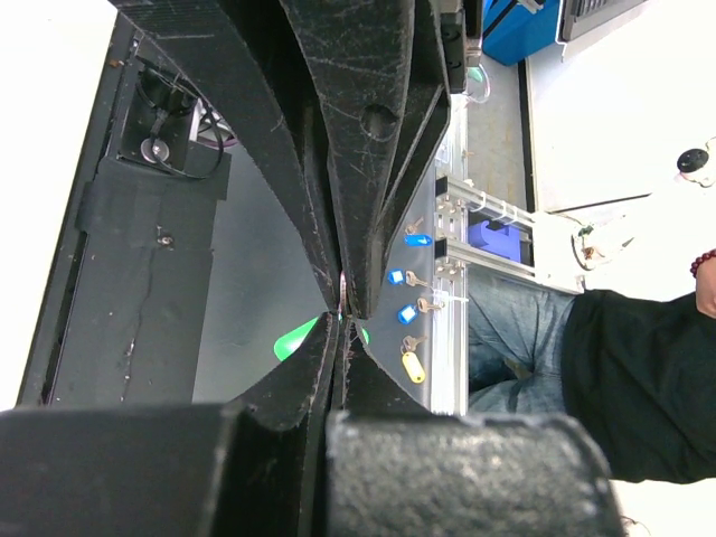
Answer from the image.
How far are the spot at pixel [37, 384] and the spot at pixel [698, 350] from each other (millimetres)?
1014 mm

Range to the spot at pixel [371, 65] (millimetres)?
81 mm

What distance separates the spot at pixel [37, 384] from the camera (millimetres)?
408 mm

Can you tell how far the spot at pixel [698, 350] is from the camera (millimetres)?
803 mm

